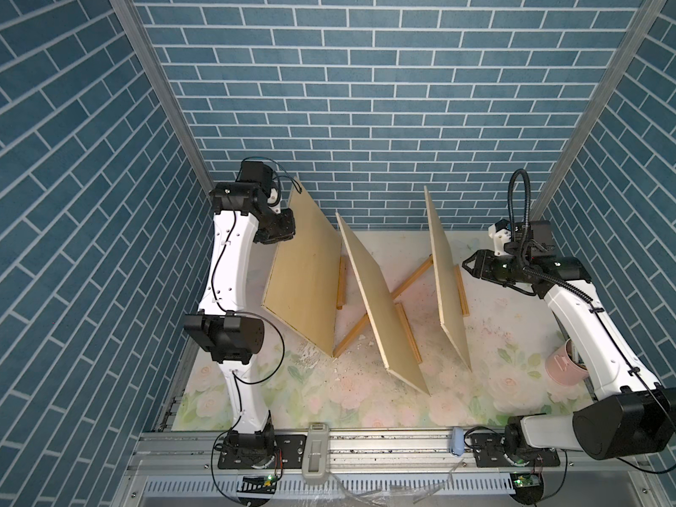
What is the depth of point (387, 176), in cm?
107.5
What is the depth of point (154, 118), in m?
0.823
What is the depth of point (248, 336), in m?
0.523
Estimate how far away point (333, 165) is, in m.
1.046
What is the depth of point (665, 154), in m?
0.698
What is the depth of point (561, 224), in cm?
105.9
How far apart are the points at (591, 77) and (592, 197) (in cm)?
32.4
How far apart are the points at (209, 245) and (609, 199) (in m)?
1.276
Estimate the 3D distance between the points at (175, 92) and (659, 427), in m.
1.240
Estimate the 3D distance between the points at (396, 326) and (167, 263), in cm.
67.4
